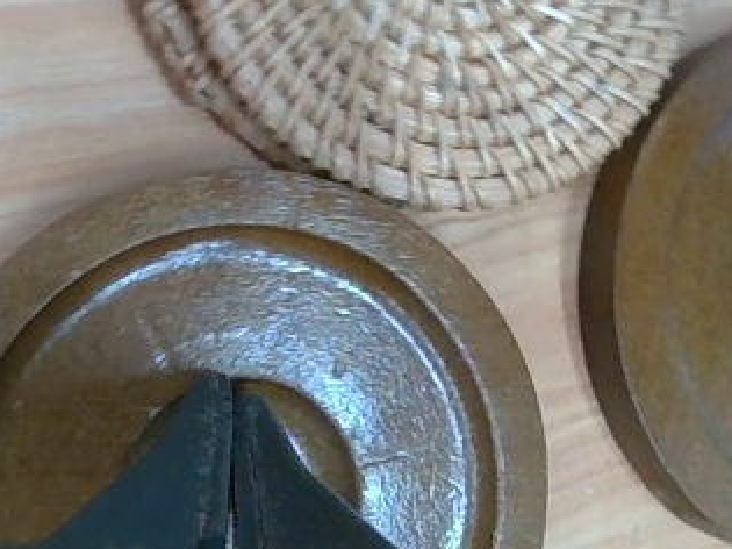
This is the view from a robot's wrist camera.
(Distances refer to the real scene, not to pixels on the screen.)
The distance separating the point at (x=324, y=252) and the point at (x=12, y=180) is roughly 5.2 cm.
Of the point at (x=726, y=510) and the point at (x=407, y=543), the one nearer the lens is the point at (x=407, y=543).
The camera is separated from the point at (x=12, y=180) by 14.0 cm.
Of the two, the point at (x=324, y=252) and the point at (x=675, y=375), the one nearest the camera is the point at (x=324, y=252).
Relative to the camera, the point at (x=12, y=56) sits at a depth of 14.1 cm.
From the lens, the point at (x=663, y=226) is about 17.9 cm away.
